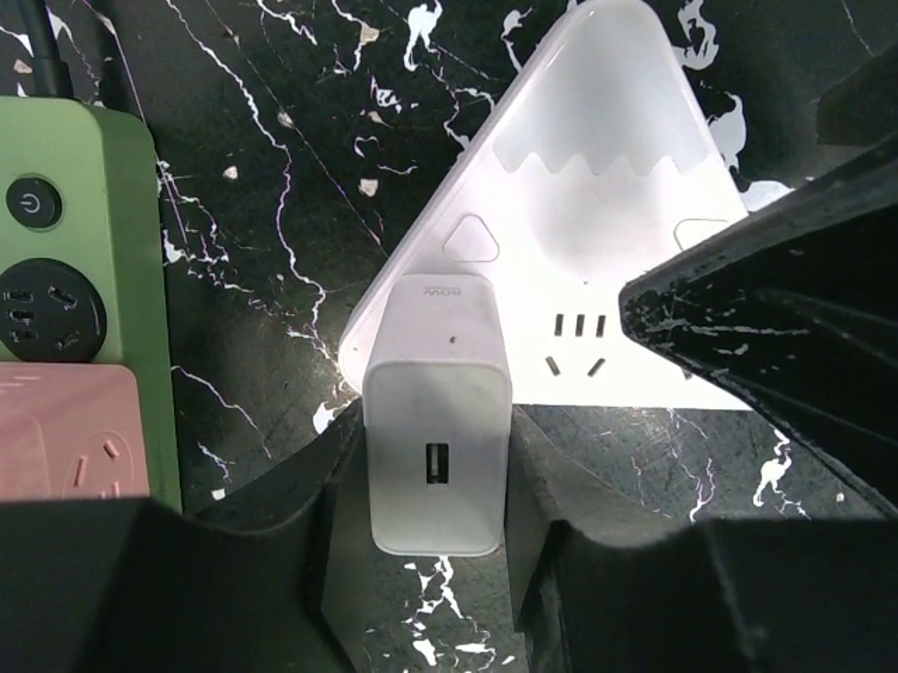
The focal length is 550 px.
Input: To get to the white adapter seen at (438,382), must the green power strip seen at (79,209) move right or left in the picture?
A. right
B. left
Output: A.
Input: In the camera image, is the white triangular power strip seen at (594,175) up or down from the white adapter?
A. up
B. down
Output: A.
Input: Does moving the white adapter to where the green power strip seen at (79,209) is mean moving it farther from the camera or closer to the camera?
A. farther
B. closer
Output: A.
Input: To end up at the white adapter, should the white triangular power strip seen at (594,175) be nudged left or right?
A. left
B. right
Output: A.
Input: Toward the green power strip seen at (79,209), does the white adapter need to move up or down in the image?
A. up
B. down
Output: A.
